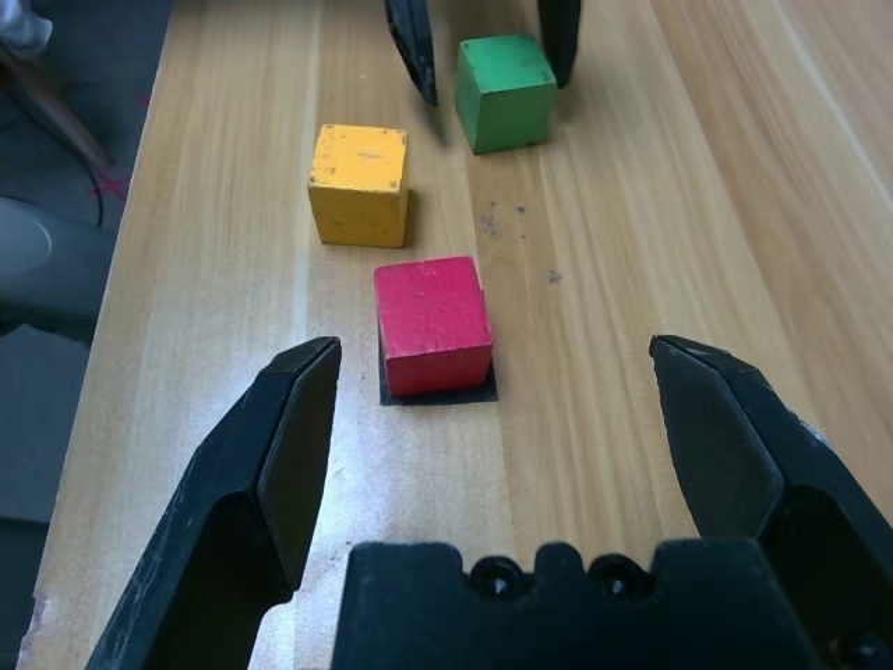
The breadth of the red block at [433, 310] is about 3.8 cm.
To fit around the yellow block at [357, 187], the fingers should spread 4.1 cm.
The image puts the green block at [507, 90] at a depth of 25.9 cm.
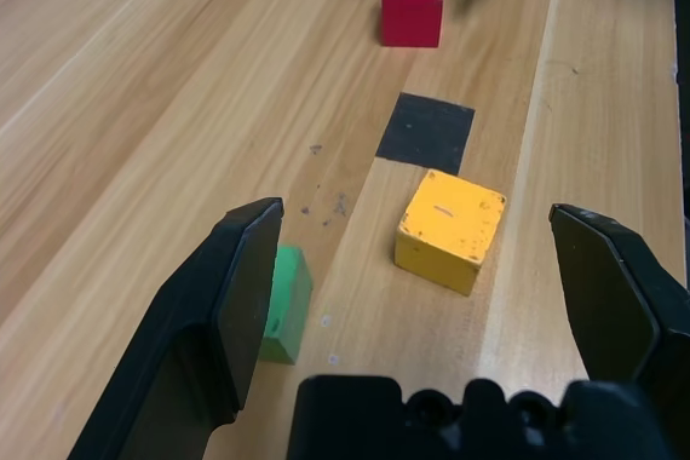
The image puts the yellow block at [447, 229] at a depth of 20.6 cm.
